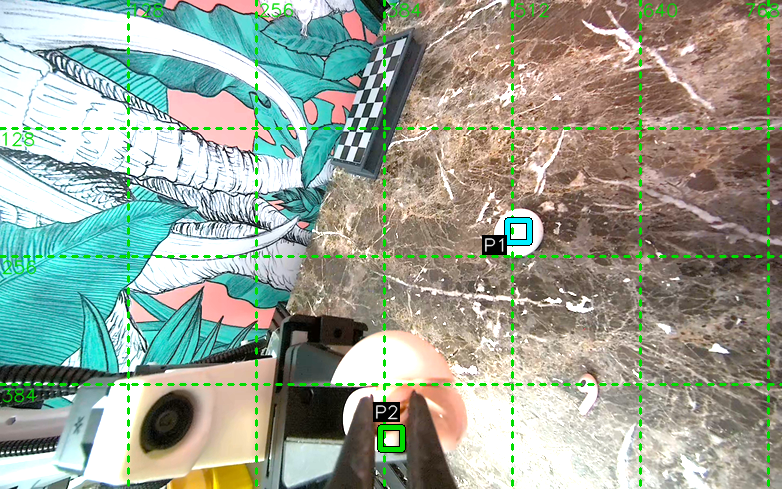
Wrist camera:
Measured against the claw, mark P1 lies right.
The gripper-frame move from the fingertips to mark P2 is 2 mm to the right, 10 mm down and 3 mm back.
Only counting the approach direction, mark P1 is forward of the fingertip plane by 207 mm.
